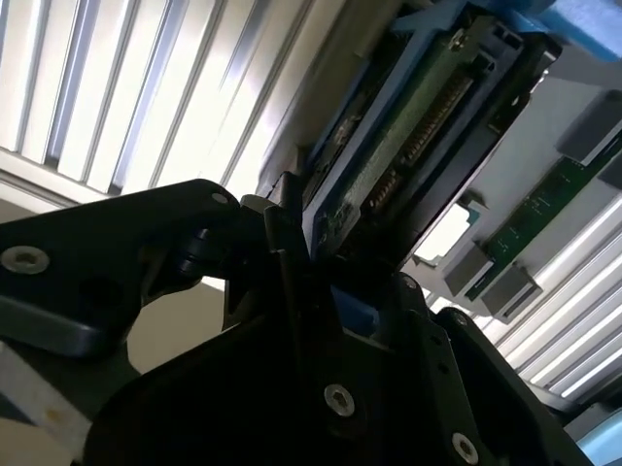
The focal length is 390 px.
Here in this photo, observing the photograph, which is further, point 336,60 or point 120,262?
point 336,60

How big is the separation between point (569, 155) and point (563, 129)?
0.62 inches

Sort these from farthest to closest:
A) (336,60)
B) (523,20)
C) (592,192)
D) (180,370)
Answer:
1. (592,192)
2. (336,60)
3. (523,20)
4. (180,370)

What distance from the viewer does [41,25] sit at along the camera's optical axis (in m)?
0.206

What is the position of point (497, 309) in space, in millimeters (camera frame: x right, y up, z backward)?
(131, -55, -267)

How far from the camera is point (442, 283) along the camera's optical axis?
277mm

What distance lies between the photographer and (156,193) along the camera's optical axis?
9.8cm

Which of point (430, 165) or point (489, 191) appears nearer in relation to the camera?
point (430, 165)

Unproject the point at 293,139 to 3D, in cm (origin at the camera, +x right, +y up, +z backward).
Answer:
(-1.0, 5.4, -22.7)

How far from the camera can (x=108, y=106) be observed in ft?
0.746

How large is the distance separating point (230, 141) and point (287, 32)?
7.0 centimetres

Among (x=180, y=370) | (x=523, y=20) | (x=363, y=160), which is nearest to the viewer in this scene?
(x=180, y=370)

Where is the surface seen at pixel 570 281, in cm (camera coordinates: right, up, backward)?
(19.5, -3.7, -28.4)

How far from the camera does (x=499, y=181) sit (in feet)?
0.781

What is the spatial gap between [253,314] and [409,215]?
0.051 meters

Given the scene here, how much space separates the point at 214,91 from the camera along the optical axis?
0.727 ft

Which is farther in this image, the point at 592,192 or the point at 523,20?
the point at 592,192

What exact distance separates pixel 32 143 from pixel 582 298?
40.2 centimetres

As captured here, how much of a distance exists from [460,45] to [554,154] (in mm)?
170

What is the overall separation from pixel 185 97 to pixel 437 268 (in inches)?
7.81

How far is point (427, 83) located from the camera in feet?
0.343

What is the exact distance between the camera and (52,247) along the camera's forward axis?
0.071 m

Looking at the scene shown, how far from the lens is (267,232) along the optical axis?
0.110 metres
